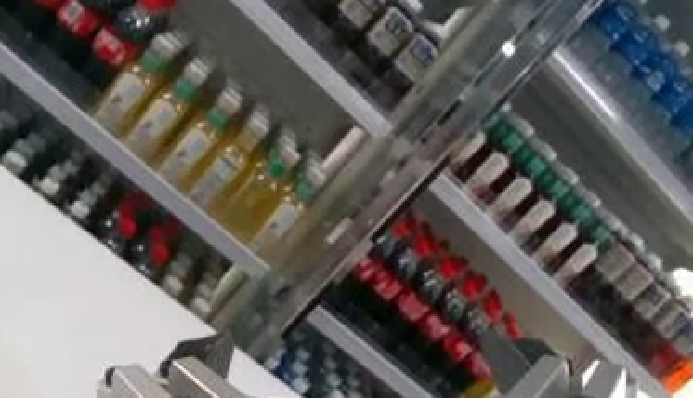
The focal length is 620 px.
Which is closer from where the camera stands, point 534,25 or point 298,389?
point 534,25

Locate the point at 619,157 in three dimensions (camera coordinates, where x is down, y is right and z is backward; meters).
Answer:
(-0.096, 0.625, -1.427)

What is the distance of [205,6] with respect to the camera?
134.1cm

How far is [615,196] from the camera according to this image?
63.68 inches

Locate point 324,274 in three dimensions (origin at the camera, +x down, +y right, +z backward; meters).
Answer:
(0.133, -0.041, -1.085)

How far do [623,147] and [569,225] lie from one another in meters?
0.20

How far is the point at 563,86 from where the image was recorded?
130.6 centimetres

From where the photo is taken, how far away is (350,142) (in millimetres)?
1487

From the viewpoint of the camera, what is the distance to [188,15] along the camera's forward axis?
134.1 cm

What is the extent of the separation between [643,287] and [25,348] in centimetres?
131.8

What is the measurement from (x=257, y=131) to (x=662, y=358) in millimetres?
1066

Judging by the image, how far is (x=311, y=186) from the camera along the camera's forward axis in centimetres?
117.7

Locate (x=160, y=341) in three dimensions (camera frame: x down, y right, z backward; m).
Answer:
(0.123, -0.162, -0.527)

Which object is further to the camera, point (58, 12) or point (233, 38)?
point (233, 38)

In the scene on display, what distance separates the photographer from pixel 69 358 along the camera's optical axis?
419 mm

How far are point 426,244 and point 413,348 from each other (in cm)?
23.2

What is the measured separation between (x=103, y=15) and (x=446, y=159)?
2.121 ft

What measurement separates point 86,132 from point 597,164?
120.3 centimetres

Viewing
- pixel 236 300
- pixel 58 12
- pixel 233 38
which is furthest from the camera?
pixel 233 38

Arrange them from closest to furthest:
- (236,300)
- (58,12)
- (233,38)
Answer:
1. (58,12)
2. (236,300)
3. (233,38)

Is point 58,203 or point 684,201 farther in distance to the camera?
point 684,201

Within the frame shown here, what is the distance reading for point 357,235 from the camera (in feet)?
3.52

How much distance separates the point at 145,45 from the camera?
3.534ft
